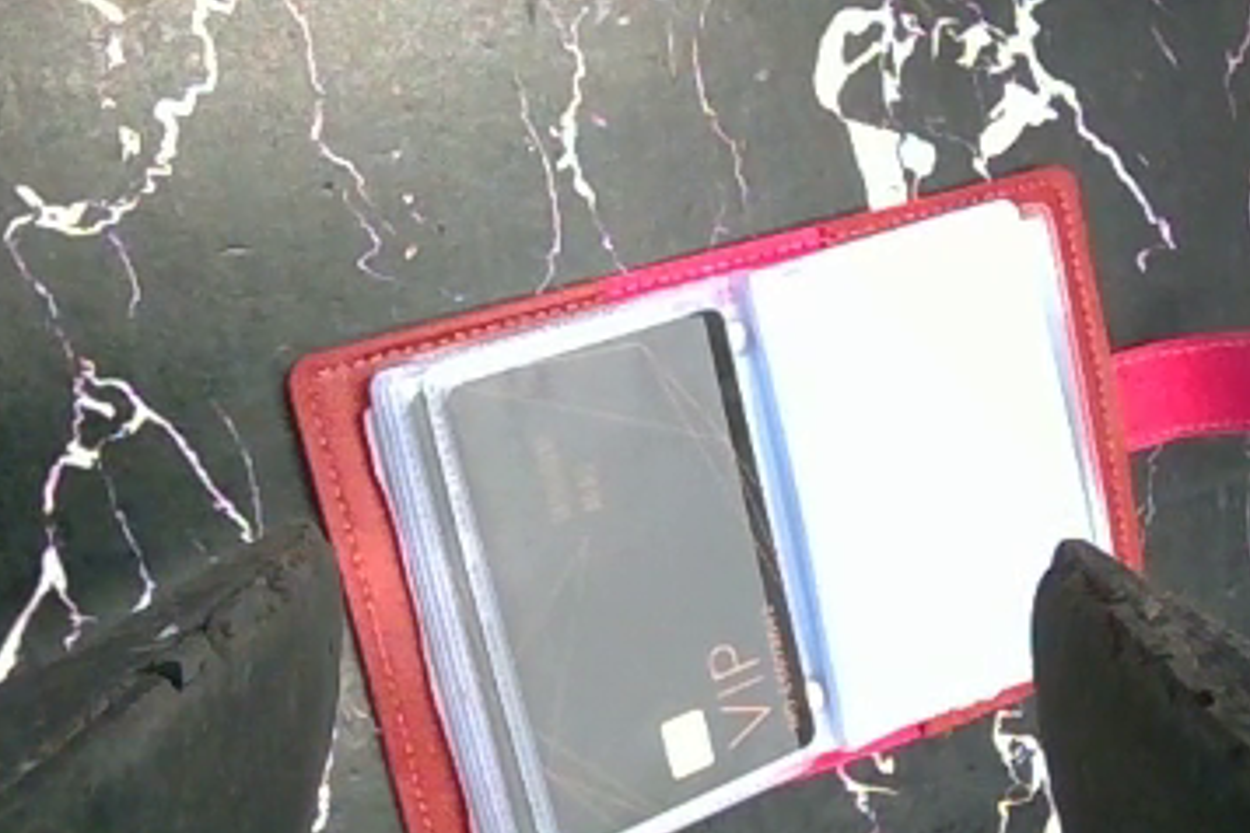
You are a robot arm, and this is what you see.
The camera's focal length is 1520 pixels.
So if the black VIP card located at (593, 442) were to go to where the card holder located at (716, 477) is, what's that move in the camera's left/right, up/down and forward/back? [mm] Roughly is fine.
21 mm to the right / 7 mm down / 11 mm forward.
Is the width of the black VIP card over 26 mm?
Yes.
